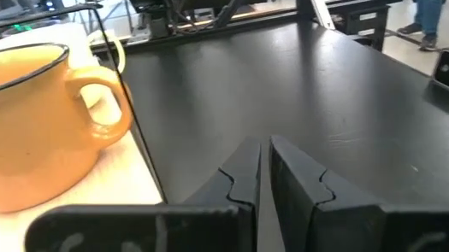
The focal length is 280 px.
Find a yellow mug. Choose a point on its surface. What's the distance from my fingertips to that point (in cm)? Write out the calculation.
Where the fingertips would meet: pixel (264, 149), depth ≈ 11.0 cm
Yellow mug: pixel (34, 137), depth ≈ 18.9 cm
Ahead = object depth − fingertip depth = 18.9 − 11.0 = 7.9 cm
Right of the fingertips ≈ -15.1 cm
Down from the fingertips ≈ 0.6 cm
Straight-line distance = √(ahead² + right² + down²) = √(7.9² + (-15.1)² + 0.6²) = 17.1 cm
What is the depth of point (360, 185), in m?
0.24
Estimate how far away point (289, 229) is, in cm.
7.8
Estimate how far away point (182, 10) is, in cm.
93.3
